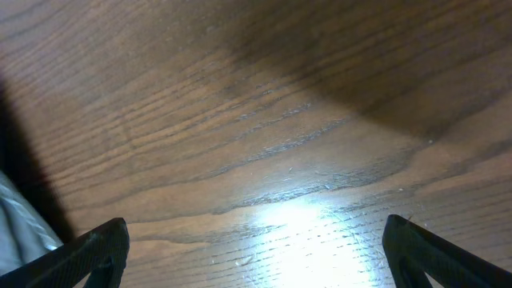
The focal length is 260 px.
what in-plane offset gets the end effector aligned with the grey garment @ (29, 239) in the wrist cam view
208 mm to the left / 109 mm down

Looking down the gripper's axis, how far ahead of the tips is the grey garment?
106 mm

